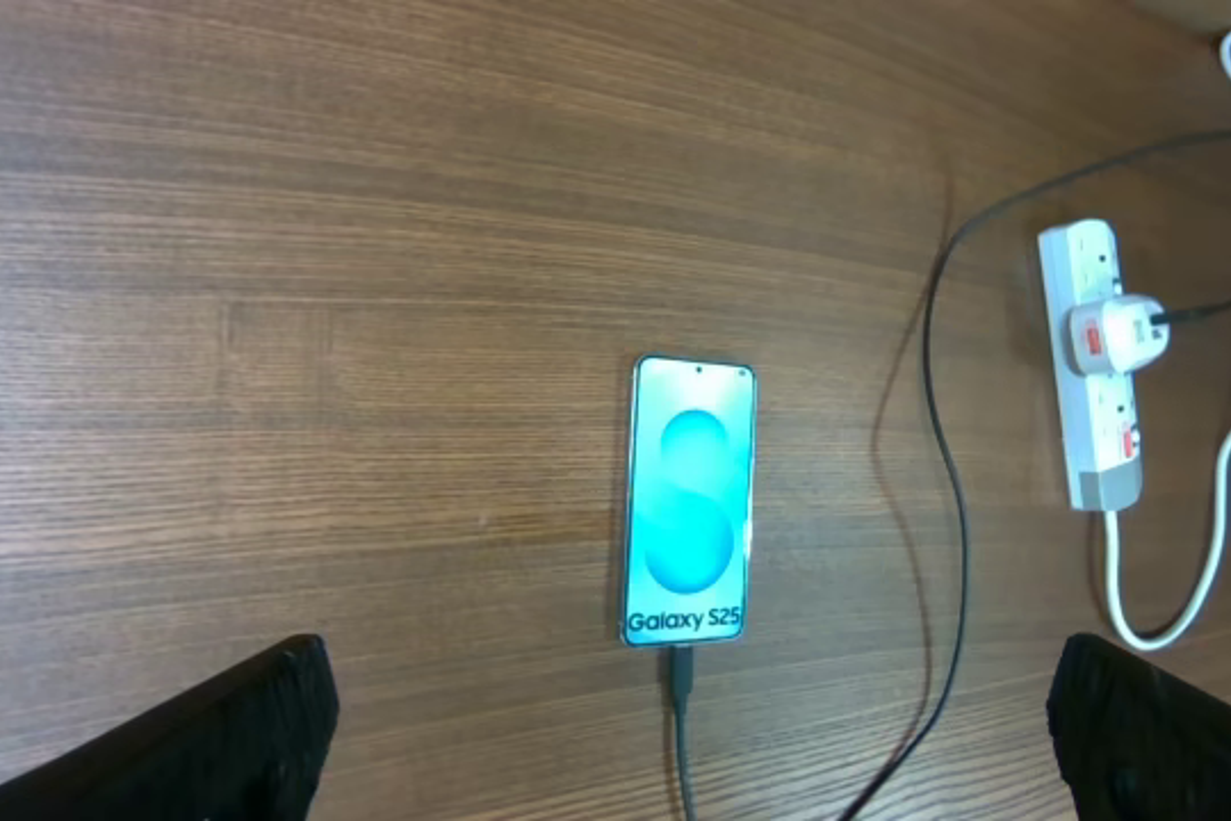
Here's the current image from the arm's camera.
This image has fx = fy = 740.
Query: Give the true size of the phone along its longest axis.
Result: 14.4 cm.
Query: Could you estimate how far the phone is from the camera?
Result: 38.3 cm.
